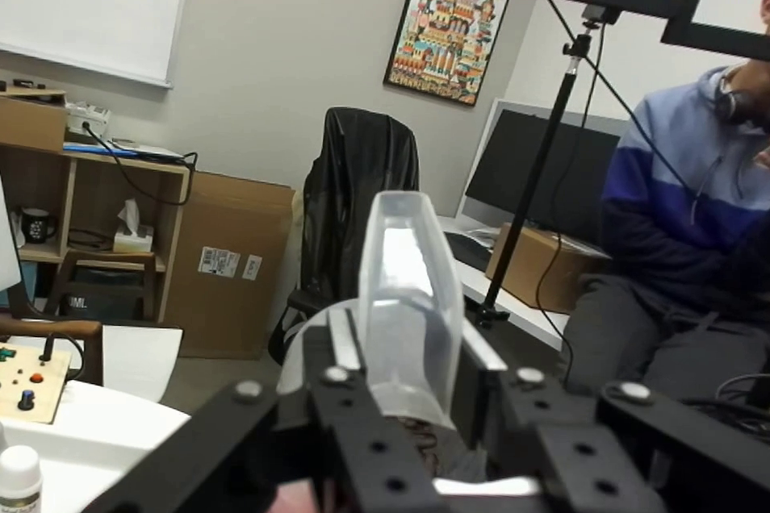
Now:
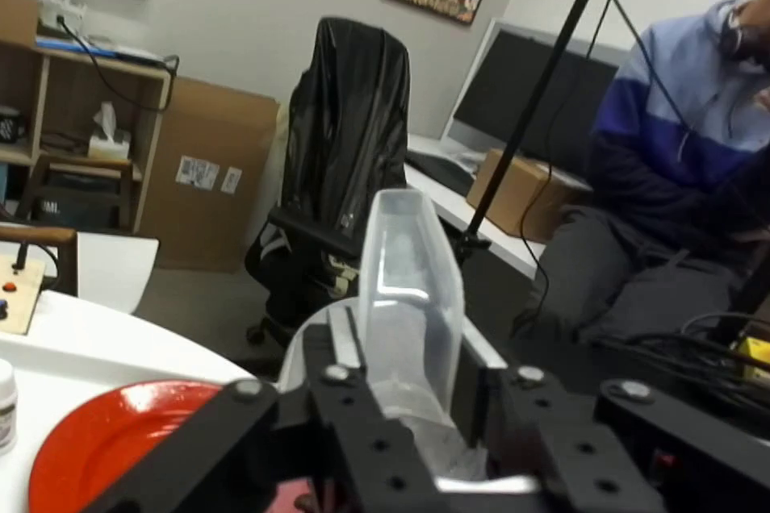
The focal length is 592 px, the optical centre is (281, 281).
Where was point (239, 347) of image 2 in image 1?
hidden
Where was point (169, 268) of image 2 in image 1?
[194, 357]
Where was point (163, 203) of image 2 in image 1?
[186, 293]
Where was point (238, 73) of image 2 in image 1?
[254, 166]
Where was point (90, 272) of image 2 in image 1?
[116, 363]
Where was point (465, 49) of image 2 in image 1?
[471, 129]
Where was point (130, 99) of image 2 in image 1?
[152, 195]
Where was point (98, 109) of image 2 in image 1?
[122, 206]
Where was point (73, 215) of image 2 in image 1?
[99, 309]
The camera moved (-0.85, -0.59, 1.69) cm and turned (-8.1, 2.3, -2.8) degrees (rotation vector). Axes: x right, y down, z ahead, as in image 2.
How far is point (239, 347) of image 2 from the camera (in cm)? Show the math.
Same point in image 1: hidden, so can't triangulate
Estimated depth ≈ 211.5 cm
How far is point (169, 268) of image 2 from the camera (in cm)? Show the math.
Same point in image 1: (194, 357)
Lens distortion: small
With the camera's turn undone = (194, 357) rotated by (8.1, -2.3, 2.8) degrees = (169, 268)
Disparity in x = 169 - 169 = 0 px, too small to triangulate
Estimated depth ≈ 250.6 cm
